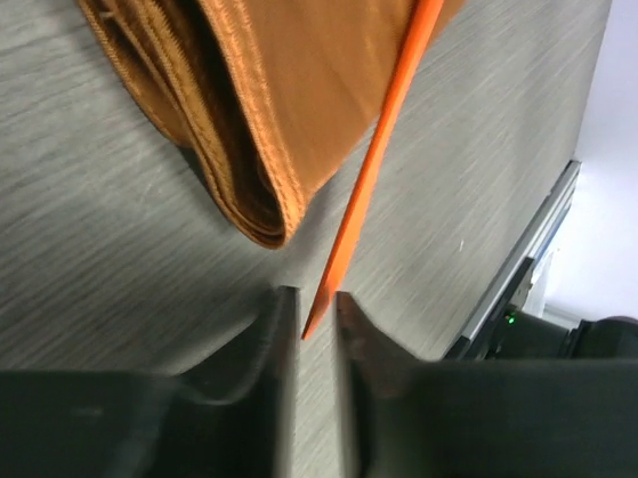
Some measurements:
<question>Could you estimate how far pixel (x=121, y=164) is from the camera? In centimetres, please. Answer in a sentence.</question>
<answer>Pixel (x=121, y=164) sits about 9.4 cm away.</answer>
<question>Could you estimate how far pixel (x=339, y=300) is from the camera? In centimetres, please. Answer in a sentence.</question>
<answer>Pixel (x=339, y=300) sits about 12.9 cm away.</answer>
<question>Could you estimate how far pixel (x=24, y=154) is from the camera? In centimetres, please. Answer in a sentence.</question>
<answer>Pixel (x=24, y=154) sits about 7.9 cm away.</answer>
